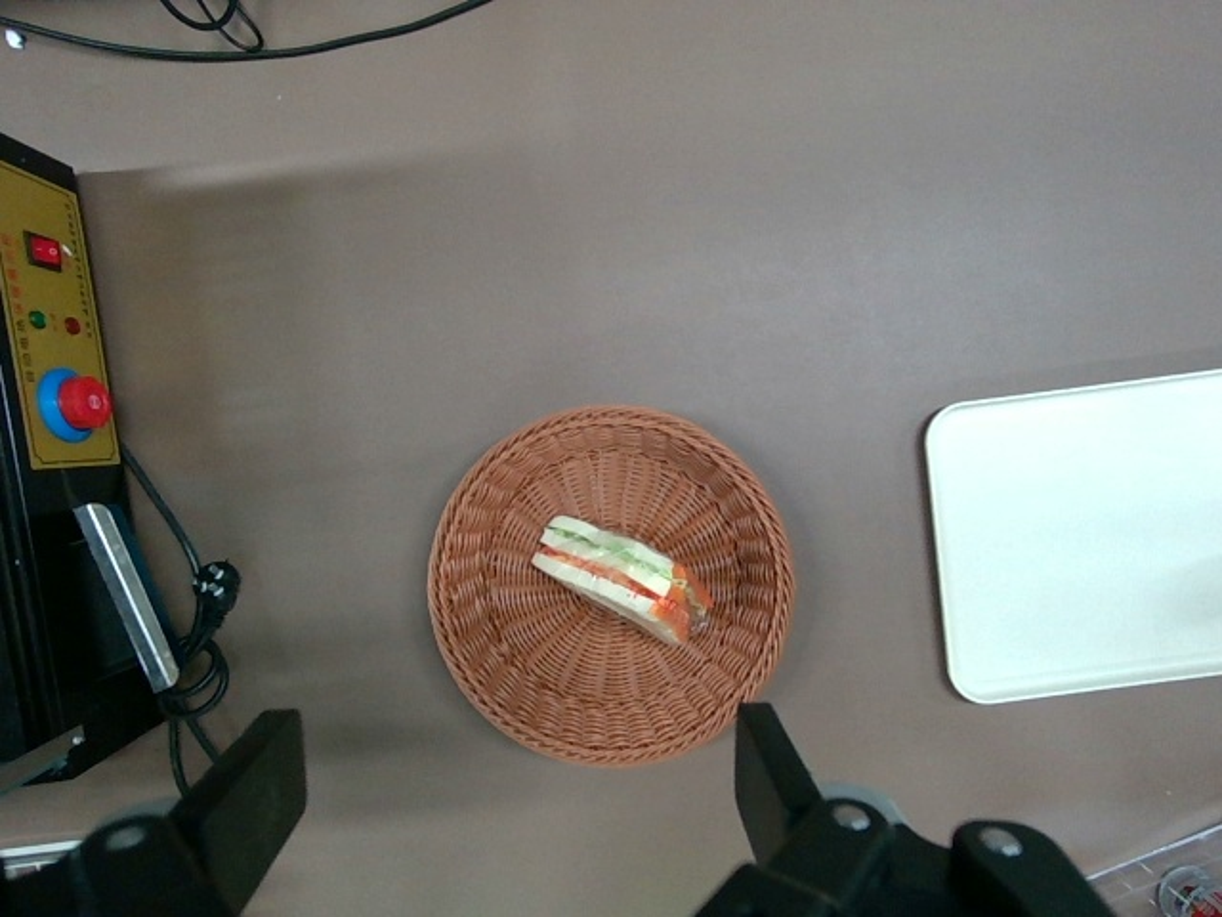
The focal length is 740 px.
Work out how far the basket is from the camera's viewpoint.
25.2 inches
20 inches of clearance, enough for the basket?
Yes
